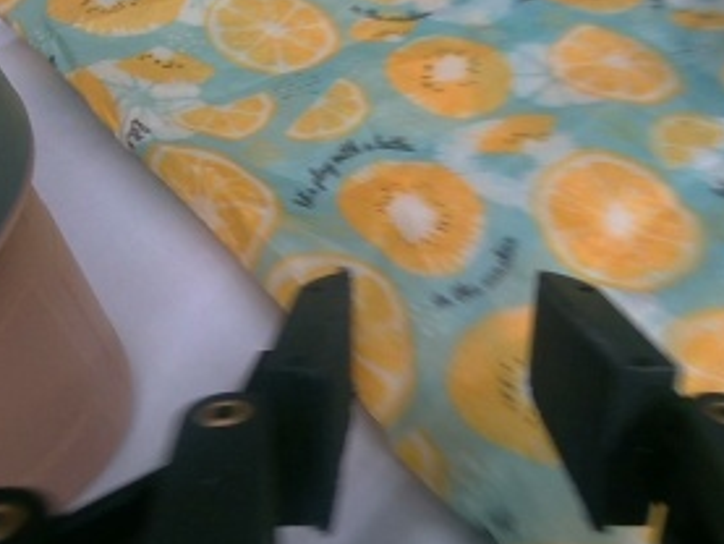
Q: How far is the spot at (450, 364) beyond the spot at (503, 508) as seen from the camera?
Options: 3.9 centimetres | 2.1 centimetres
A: 2.1 centimetres
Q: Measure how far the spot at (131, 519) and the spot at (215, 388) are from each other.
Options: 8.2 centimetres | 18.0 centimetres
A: 8.2 centimetres
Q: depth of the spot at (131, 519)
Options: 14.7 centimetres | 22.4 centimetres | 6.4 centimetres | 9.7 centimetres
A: 6.4 centimetres
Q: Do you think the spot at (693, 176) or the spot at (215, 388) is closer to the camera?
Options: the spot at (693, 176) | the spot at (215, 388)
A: the spot at (215, 388)
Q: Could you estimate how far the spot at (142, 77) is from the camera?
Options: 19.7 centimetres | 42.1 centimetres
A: 19.7 centimetres
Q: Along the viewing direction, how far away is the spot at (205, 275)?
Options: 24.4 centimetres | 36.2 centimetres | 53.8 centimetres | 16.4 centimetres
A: 16.4 centimetres
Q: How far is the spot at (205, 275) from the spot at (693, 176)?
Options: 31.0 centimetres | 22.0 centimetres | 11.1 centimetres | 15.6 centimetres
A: 15.6 centimetres
